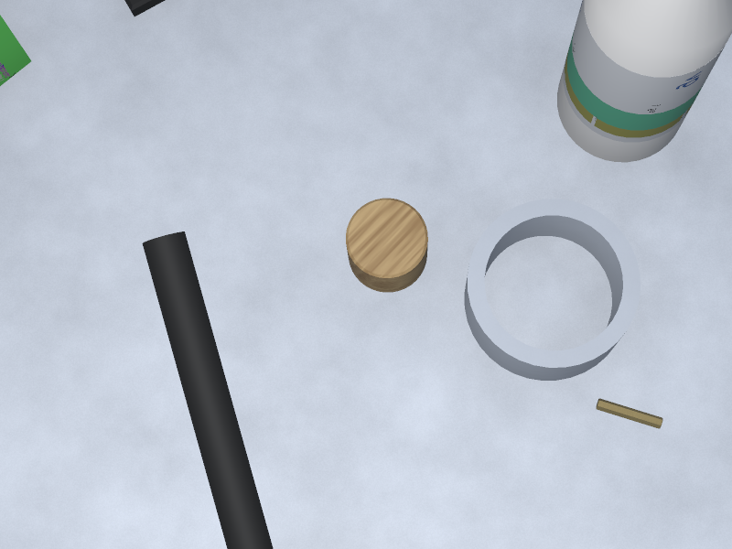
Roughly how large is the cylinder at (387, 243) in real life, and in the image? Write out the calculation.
Real span ~ 5.6 cm
Edge pixels: (387, 199), (387, 292)
Apparent span = 292 - 199 = 93 px
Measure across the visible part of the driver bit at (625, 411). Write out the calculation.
Real span ~ 3.8 cm
Edge pixels: (597, 403), (661, 423)
Apparent span = sqrt((661 - 597)**2 + (423 - 403)**2) = 67 px
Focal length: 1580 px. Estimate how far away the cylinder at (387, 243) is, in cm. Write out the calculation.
Distance from the camera = focal length * real span / apparent span = 1580 * 5.6 / 93 = 95.1 cm
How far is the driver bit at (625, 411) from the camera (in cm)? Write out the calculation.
Distance from the camera = focal length * real span / apparent span = 1580 * 3.8 / 67 = 89.6 cm
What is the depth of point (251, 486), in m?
0.782
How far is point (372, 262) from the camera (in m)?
0.880
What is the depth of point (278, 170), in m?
0.937
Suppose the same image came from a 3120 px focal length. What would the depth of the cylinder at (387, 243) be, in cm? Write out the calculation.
Distance from the camera = focal length * real span / apparent span = 3120 * 5.6 / 93 = 187.9 cm
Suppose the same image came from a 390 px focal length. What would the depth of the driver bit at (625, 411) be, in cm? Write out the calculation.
Distance from the camera = focal length * real span / apparent span = 390 * 3.8 / 67 = 22.1 cm
